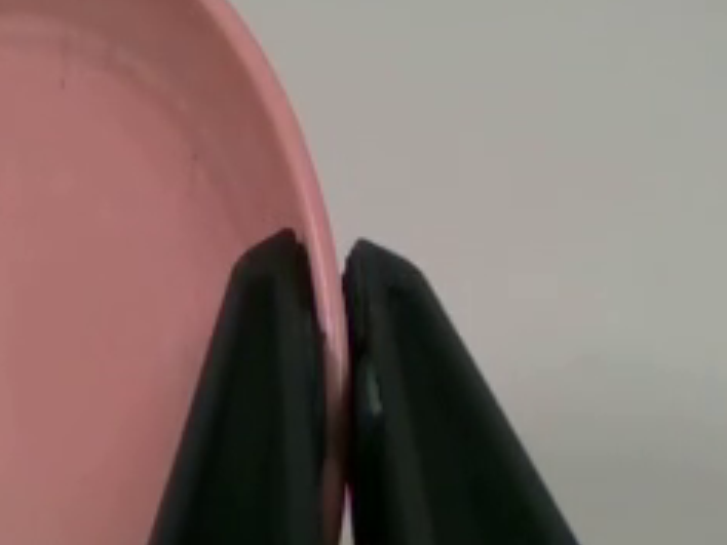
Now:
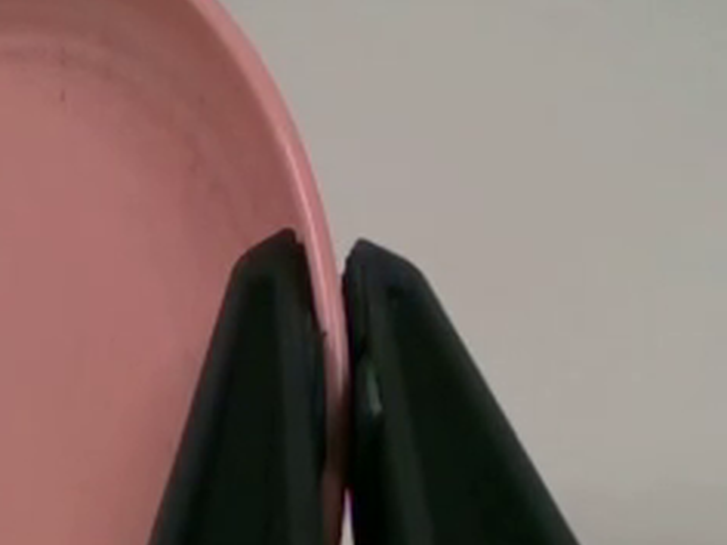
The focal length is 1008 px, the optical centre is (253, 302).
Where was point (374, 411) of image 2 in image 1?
on the gripper
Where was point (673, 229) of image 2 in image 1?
[633, 369]
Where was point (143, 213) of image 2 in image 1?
moved
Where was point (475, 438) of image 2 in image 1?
on the gripper
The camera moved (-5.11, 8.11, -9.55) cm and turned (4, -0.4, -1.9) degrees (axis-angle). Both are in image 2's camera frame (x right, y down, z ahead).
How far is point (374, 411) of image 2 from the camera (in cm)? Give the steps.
Match in image 1: it moves with the camera, so can't triangulate
Depth ≈ 9.6 cm
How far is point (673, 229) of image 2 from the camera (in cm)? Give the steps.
Match in image 1: (633, 369)
Lens distortion: small
With the camera's turn undone = (633, 369) rotated by (-4, 0.4, 1.9) degrees = (640, 453)
Shift in y = 453 - 229 = 224 px
Pixels from centre = 453 - 302 = 151 px
Depth = (focal length * move down - pixels from centre * move ahead) / shift = (1008 * 8.11 - 151 * (-9.55)) / 224 = (8174.88 - (-1442.05)) / 224 = 9616.93 / 224 = 42.9 cm
